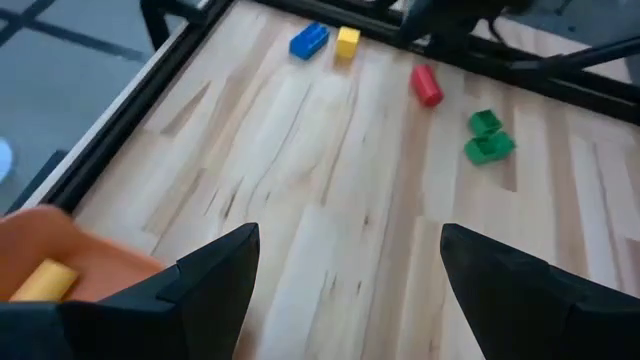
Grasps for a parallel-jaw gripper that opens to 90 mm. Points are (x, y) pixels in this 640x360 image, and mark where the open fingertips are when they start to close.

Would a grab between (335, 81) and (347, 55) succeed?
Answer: No

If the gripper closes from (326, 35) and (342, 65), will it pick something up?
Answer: No

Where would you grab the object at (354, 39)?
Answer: [[330, 43], [361, 52]]

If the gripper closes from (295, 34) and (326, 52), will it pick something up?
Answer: Yes

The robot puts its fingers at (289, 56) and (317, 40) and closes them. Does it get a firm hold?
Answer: No

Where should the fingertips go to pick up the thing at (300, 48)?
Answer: [[289, 36], [323, 55]]

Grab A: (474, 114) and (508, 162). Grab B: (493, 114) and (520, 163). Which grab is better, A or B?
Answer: A

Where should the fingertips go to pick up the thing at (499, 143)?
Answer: [[467, 115], [501, 164]]

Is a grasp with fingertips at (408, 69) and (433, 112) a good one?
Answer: Yes

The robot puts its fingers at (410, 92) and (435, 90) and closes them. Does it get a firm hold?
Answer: Yes

